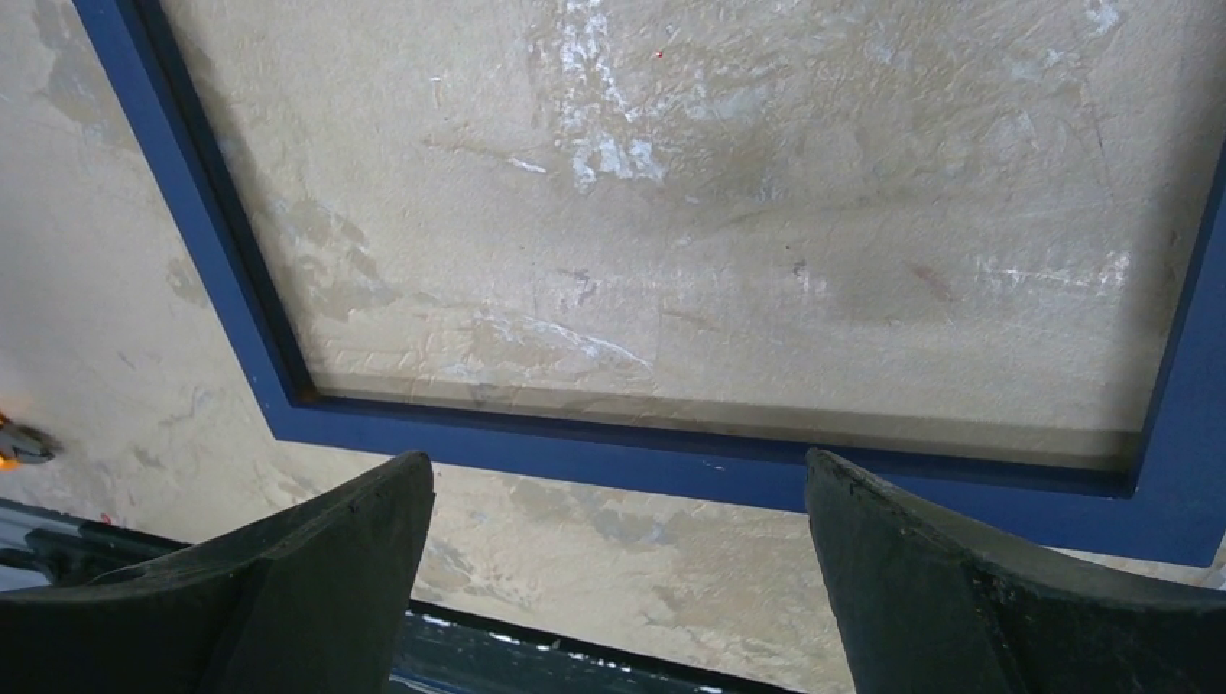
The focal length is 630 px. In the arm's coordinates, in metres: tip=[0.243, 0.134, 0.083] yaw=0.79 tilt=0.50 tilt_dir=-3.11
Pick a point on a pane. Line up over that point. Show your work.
Pane: pixel (790, 220)
Spot straight below the gripper: (696, 345)
Gap right in the image ≈ 0.025 m
Gap up in the image ≈ 0.044 m
Image right, in the arm's axes = (cos(yaw), sin(yaw)) = (cos(0.79), sin(0.79)) = (0.704, 0.710)
Image up, in the arm's axes = (-sin(yaw), cos(yaw)) = (-0.710, 0.704)
Move = gap right × image right + gap up × image up = 0.025 × (0.704, 0.710) + 0.044 × (-0.710, 0.704) = (-0.014, 0.049) m
Target = tip + move = (0.243, 0.134) + (-0.014, 0.049) = (0.229, 0.183) m
Length of the move = √((-0.014)² + 0.049²) = 0.051 m
Lined up to begin with (within 0.02 m)? 0.051 ≥ 0.02, so no
